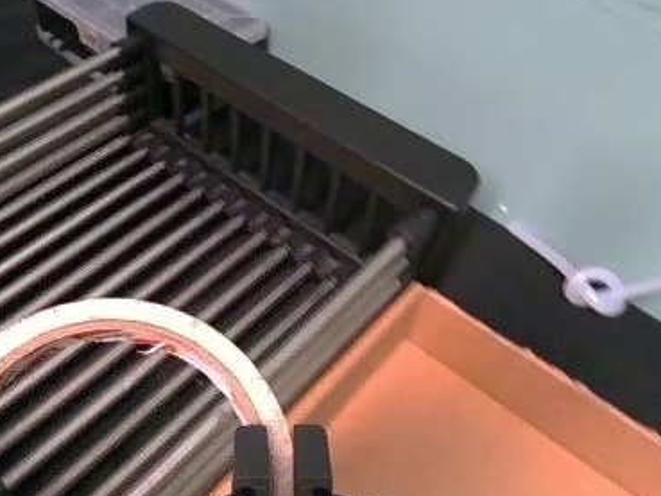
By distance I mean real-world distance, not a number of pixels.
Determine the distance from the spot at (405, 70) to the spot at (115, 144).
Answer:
178 mm.
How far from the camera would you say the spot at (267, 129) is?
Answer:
358 mm.
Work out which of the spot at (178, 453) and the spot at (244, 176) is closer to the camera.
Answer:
The spot at (178, 453).
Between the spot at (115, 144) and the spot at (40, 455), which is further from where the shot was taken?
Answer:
The spot at (115, 144).
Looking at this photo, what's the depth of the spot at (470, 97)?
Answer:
392 mm.
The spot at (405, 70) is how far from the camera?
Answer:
412 mm.
